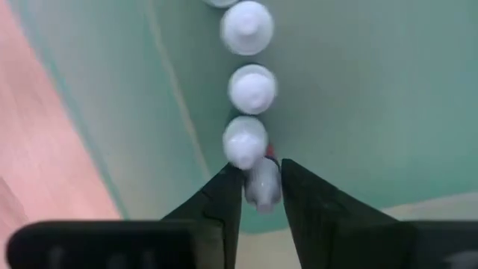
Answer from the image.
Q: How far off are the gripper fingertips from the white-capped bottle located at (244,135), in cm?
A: 2
